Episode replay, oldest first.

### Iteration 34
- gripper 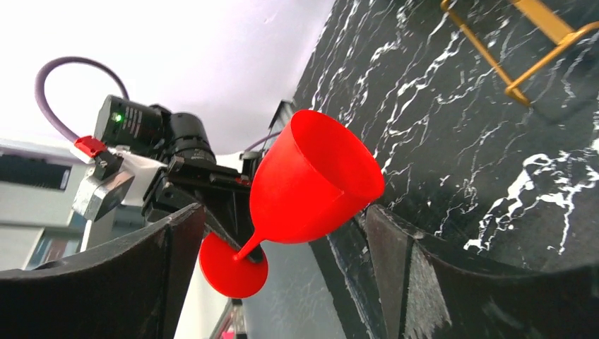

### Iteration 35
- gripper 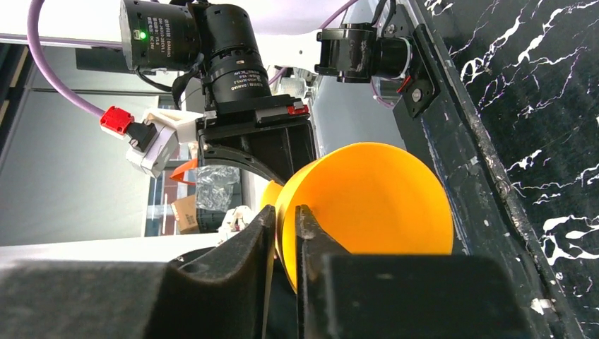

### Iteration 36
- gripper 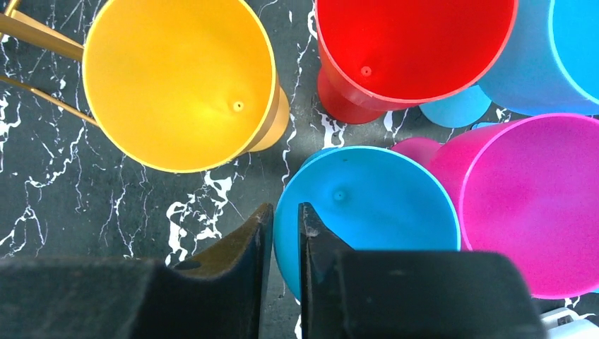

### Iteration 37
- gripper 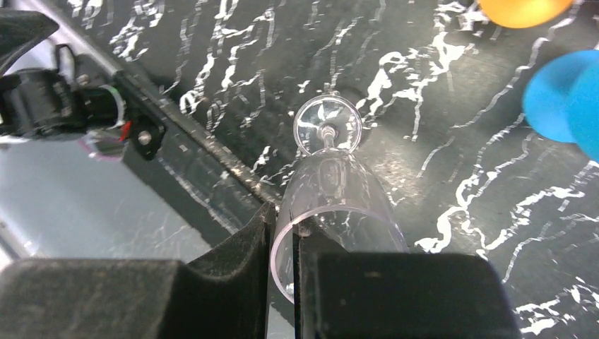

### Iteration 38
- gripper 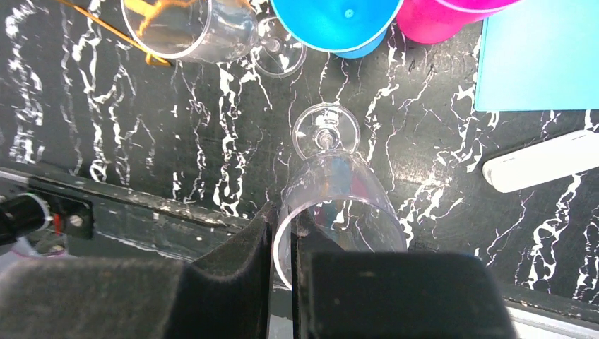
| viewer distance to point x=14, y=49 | 43.4 cm. |
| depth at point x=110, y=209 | 48.3 cm. |
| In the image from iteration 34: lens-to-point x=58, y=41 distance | 62.6 cm. |
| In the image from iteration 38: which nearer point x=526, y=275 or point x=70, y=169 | Point x=526, y=275. |
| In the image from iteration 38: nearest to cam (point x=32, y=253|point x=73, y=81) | Point x=73, y=81. |
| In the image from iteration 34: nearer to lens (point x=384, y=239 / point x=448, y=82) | Point x=384, y=239. |
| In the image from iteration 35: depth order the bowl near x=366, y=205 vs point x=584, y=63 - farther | Point x=584, y=63. |
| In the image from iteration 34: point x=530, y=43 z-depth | 30.9 cm. |
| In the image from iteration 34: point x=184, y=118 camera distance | 37.9 cm. |
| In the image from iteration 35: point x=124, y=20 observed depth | 25.2 cm. |
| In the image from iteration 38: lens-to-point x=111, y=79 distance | 41.4 cm. |
